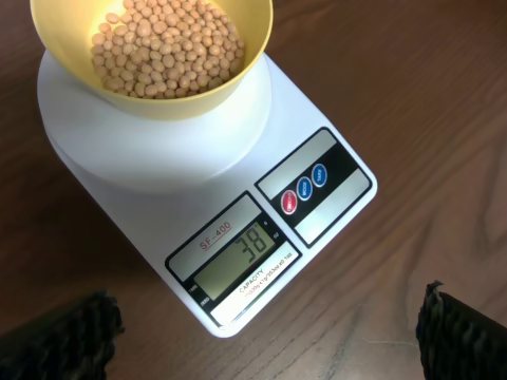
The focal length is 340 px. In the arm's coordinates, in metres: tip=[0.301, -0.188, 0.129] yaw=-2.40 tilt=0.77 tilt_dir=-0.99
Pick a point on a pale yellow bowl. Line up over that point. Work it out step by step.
Pale yellow bowl: at (66, 19)
Spot straight below the gripper: (240, 303)
Offset right in the image ≈ -0.103 m
Offset up in the image ≈ 0.144 m
Image right, in the arm's axes = (cos(yaw), sin(yaw)) = (cos(-2.40), sin(-2.40)) = (-0.737, -0.675)
Image up, in the arm's axes = (-sin(yaw), cos(yaw)) = (0.675, -0.737)
Move = offset right · image right + offset up · image up = -0.103 · (-0.737, -0.675) + 0.144 · (0.675, -0.737) = (0.173, -0.037) m
New position = tip + move = (0.301, -0.188) + (0.173, -0.037) = (0.474, -0.225) m
Length of the move = √(0.173² + (-0.037)²) = 0.177 m
Lined up before the move (within 0.02 m)? 0.177 ≥ 0.02, so no
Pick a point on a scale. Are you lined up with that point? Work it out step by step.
Scale: at (230, 188)
Spot straight below the gripper: (240, 303)
Offset right in the image ≈ -0.009 m
Offset up in the image ≈ 0.069 m
Image right, in the arm's axes = (cos(yaw), sin(yaw)) = (cos(-2.40), sin(-2.40)) = (-0.737, -0.675)
Image up, in the arm's axes = (-sin(yaw), cos(yaw)) = (0.675, -0.737)
Move = offset right · image right + offset up · image up = -0.009 · (-0.737, -0.675) + 0.069 · (0.675, -0.737) = (0.053, -0.045) m
New position = tip + move = (0.301, -0.188) + (0.053, -0.045) = (0.354, -0.233) m
Length of the move = √(0.053² + (-0.045)²) = 0.070 m
Lined up (within 0.02 m)? 0.070 ≥ 0.02, so no
